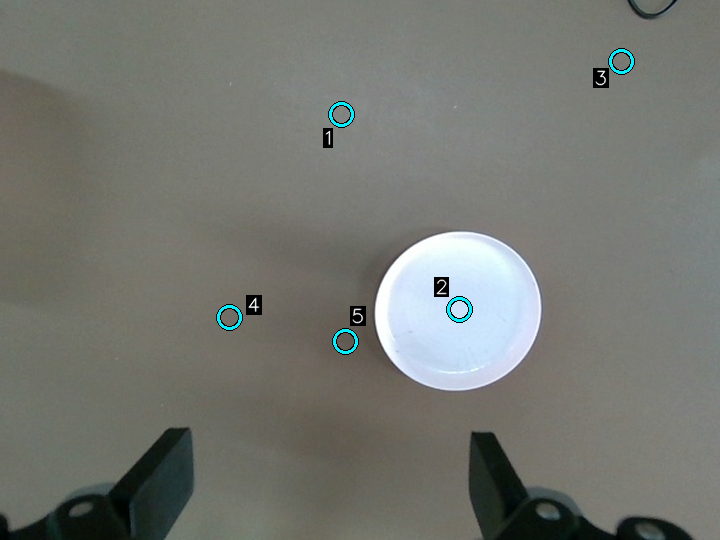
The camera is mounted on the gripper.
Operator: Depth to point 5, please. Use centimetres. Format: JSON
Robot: {"answer_cm": 56.0}
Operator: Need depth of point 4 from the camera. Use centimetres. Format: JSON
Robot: {"answer_cm": 56.0}
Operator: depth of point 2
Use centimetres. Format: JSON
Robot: {"answer_cm": 54.1}
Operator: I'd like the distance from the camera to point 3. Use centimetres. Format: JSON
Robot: {"answer_cm": 48.5}
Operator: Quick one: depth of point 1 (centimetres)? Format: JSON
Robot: {"answer_cm": 50.8}
